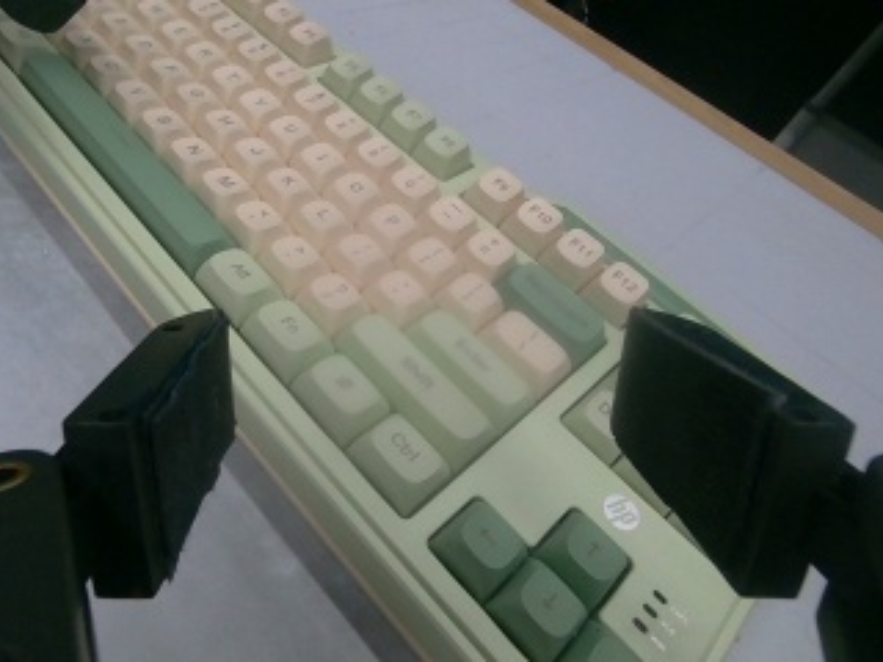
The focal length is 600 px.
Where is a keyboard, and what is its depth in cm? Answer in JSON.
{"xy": [269, 191], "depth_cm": 20.3}
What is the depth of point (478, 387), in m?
0.17
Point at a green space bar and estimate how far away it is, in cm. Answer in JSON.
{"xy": [172, 213], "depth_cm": 18.5}
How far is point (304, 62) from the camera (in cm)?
25.9
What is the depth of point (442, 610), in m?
0.14
